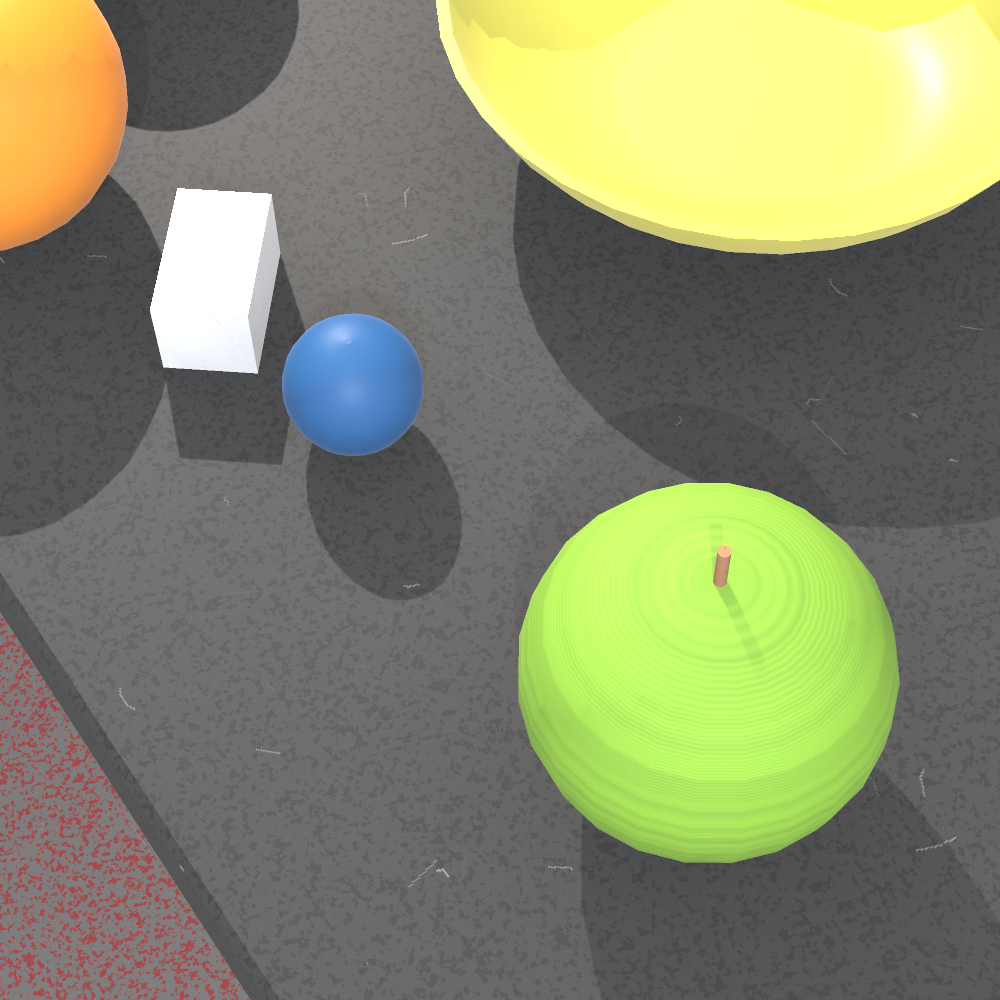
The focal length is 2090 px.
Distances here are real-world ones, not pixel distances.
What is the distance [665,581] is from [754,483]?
9.7 cm

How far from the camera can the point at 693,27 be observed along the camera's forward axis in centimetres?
54.3

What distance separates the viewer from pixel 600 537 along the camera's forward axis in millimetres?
393

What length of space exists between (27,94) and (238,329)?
0.07m

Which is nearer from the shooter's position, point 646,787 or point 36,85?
point 646,787

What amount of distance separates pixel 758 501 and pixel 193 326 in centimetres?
14.9

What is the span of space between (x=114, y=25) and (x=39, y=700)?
90.2 centimetres

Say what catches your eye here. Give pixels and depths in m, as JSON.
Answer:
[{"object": "block", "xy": [216, 281], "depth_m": 0.476}]

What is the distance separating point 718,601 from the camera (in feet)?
1.23

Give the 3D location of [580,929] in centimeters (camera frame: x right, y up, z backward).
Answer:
(1.6, -8.5, -41.2)

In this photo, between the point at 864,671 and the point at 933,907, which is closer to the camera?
the point at 864,671

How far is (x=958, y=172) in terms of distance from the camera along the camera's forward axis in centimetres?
49.6

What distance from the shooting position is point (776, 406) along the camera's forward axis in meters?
0.48

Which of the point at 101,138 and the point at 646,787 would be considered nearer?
the point at 646,787

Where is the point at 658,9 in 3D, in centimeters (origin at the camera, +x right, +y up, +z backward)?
(4.1, 12.8, -54.7)

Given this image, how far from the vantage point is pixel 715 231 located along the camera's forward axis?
0.46m

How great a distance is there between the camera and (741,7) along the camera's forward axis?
54.7 cm

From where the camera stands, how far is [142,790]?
43.0 cm
